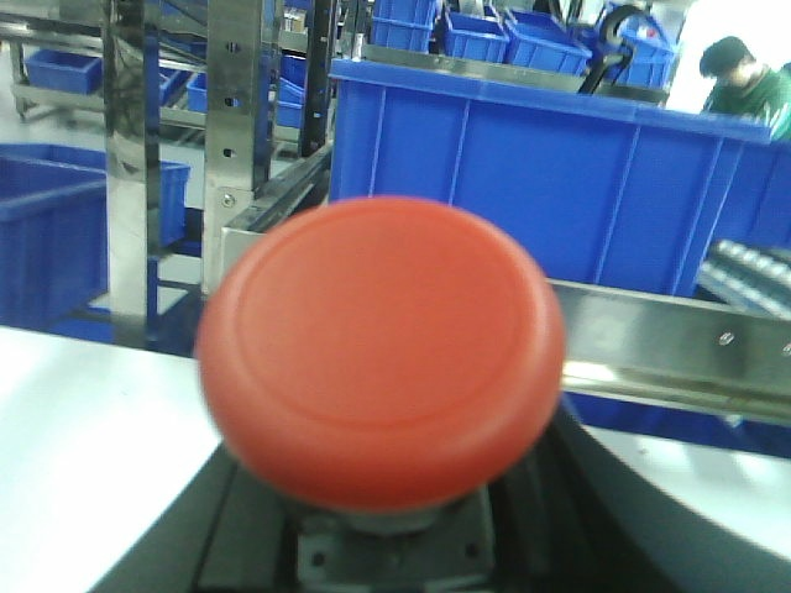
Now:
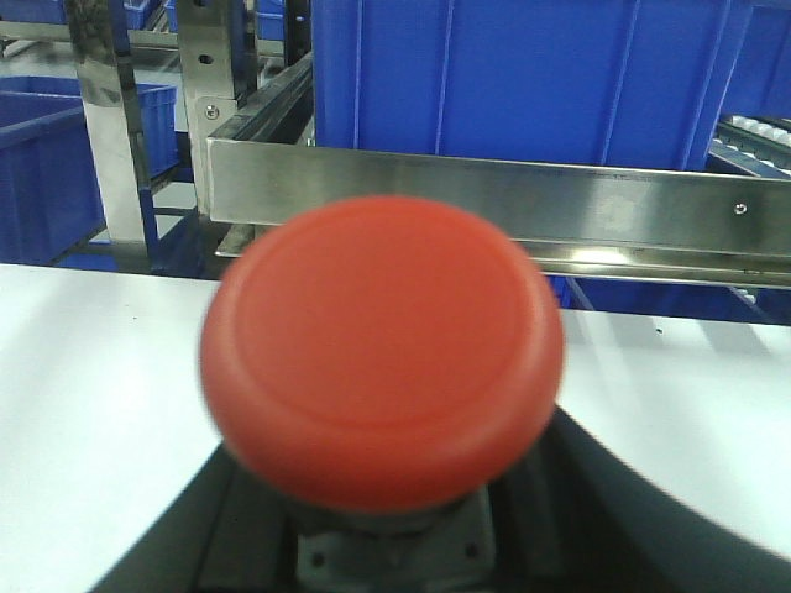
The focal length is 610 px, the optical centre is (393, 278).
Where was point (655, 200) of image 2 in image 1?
[644, 323]
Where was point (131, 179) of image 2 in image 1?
[141, 257]
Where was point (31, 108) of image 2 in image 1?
[51, 178]
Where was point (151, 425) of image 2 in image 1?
[129, 508]
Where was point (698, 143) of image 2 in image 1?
[687, 274]
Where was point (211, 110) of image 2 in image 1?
[228, 199]
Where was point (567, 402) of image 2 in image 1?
hidden
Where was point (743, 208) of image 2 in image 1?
[727, 338]
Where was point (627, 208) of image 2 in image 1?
[617, 327]
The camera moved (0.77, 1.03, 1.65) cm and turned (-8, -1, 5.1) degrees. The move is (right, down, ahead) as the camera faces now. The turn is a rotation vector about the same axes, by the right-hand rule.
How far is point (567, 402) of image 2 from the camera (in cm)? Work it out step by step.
Match in image 1: hidden, so can't triangulate
Estimated depth ~ 51.0 cm
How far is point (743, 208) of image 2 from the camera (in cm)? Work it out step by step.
Match in image 1: (727, 338)
Lens distortion: small
Without the rotation = (727, 338) rotated by (8, 1, -5.1) degrees = (741, 222)
Parallax in y = 222 - 208 = 14 px
Pixels from centre = 222 - 278 = -56 px
Depth = (focal length * move down - pixels from centre * move ahead) / parallax = (610 * 1.03 - (-56) * 1.65) / 14 = (628.3 - (-92.4)) / 14 = 720.7 / 14 = 51.5 cm
